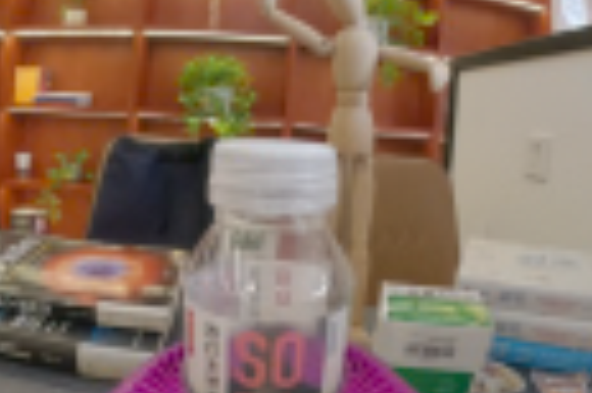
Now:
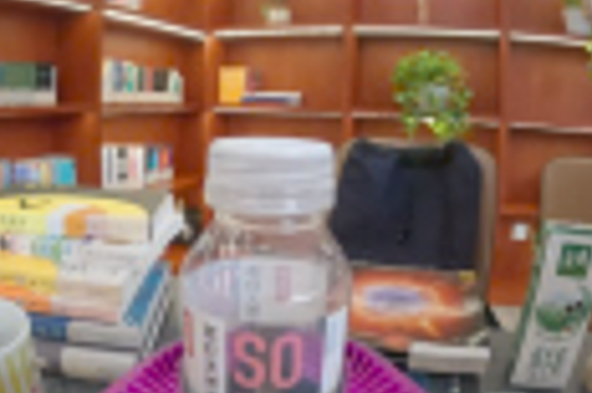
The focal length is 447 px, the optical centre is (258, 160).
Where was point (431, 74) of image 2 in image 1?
[216, 77]
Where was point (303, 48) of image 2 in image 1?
[96, 49]
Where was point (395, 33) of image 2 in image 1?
[186, 37]
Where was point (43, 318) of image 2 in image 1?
out of view
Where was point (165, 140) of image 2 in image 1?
out of view
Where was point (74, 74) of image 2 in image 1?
out of view
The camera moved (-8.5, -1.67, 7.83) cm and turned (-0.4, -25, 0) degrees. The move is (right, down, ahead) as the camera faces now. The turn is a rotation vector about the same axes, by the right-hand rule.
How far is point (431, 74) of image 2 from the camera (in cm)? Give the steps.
Same point in image 1: (216, 77)
Lens distortion: too large to triangulate
Depth: about 193.9 cm
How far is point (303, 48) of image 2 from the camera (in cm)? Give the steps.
Same point in image 1: (96, 49)
Lens distortion: too large to triangulate
Depth: about 242.8 cm
